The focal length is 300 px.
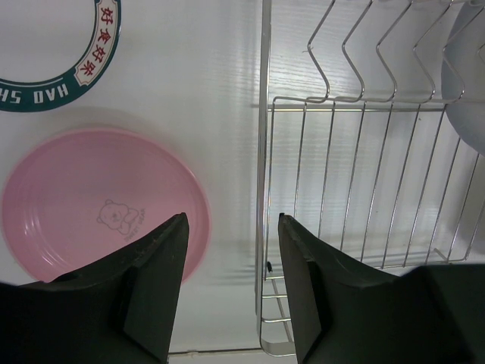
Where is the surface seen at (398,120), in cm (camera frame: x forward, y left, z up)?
(32.4, -16.8, 6.8)

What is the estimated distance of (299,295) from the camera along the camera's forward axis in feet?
0.29

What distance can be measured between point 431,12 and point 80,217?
410 millimetres

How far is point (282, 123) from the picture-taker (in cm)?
30.6

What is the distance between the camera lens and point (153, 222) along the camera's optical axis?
322 millimetres

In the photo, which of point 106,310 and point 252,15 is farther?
point 252,15

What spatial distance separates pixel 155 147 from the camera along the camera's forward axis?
0.958 feet

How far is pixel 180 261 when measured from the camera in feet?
0.42

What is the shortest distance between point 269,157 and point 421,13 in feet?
0.68

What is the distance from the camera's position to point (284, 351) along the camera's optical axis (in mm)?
276

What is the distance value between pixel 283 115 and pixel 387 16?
0.449 feet

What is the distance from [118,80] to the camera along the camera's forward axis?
0.27 meters

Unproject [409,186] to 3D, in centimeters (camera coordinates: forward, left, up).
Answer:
(35.5, -19.8, -0.5)

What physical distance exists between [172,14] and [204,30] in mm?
30

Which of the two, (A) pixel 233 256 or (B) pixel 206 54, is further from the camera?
(A) pixel 233 256

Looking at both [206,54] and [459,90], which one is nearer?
[206,54]

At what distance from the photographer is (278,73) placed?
0.29 metres

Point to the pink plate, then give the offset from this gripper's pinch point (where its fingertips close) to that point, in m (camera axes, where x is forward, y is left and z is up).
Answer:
[98,205], offset (0.157, 0.145, -0.005)
